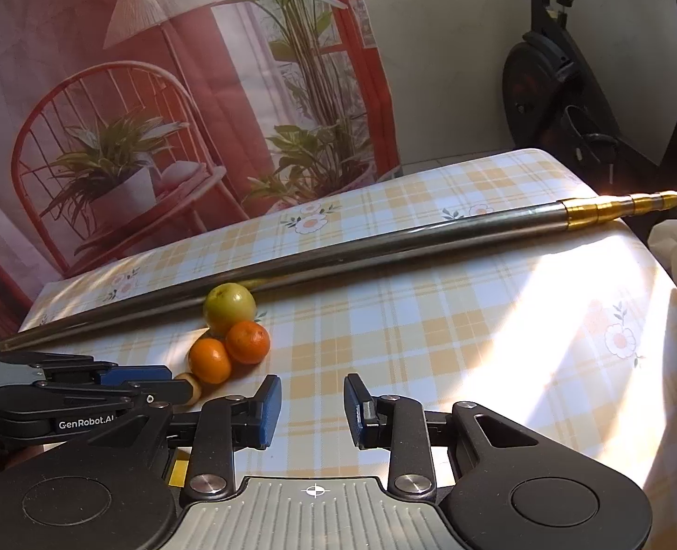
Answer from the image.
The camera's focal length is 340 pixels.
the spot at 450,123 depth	123.1 centimetres.
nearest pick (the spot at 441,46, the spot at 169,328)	The spot at 169,328.
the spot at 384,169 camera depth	98.5 centimetres.
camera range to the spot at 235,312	27.9 centimetres.
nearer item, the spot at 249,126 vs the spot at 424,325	The spot at 424,325.
